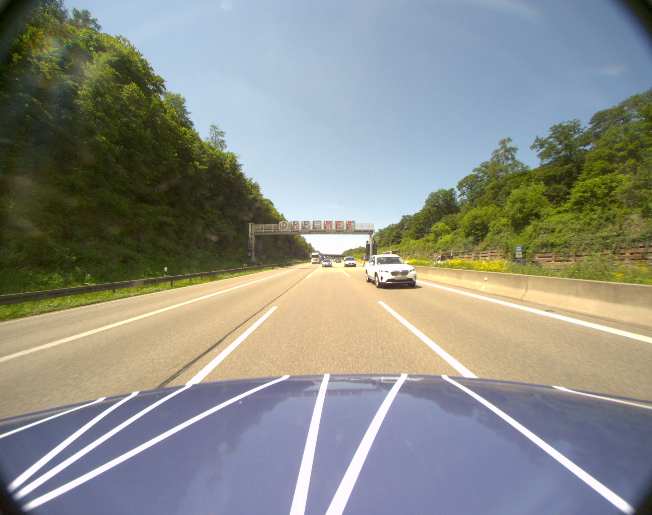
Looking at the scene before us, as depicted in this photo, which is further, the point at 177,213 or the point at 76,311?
the point at 177,213

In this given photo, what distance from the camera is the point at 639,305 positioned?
4.52 m

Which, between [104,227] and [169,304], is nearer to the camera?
[169,304]

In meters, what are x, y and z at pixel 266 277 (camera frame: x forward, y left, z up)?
(22.73, 6.00, -1.69)

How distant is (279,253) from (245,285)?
5879 cm

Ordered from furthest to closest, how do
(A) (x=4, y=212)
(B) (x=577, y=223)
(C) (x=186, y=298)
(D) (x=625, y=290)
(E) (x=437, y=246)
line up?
(E) (x=437, y=246)
(B) (x=577, y=223)
(A) (x=4, y=212)
(C) (x=186, y=298)
(D) (x=625, y=290)

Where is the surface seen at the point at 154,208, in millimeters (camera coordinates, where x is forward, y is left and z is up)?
(23614, 17780, 5345)

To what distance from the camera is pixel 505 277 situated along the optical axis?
8.10 meters

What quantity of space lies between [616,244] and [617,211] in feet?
12.0

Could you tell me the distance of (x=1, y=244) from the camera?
1216cm

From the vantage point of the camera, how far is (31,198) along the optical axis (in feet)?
51.6

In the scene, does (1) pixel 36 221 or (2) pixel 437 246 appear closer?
(1) pixel 36 221

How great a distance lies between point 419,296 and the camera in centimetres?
922

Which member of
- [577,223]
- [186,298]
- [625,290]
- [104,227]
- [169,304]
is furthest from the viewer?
[577,223]

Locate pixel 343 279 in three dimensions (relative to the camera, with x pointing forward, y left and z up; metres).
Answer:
(17.52, -1.25, -1.49)

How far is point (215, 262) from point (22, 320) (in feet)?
72.1

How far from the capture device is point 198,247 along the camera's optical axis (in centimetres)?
3016

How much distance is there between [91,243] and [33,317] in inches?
531

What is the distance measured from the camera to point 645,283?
5862 mm

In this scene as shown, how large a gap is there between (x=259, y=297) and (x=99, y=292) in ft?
22.7

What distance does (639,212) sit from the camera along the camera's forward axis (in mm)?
22224

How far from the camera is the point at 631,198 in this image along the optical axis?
78.3 ft

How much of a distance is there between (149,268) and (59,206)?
26.2 ft
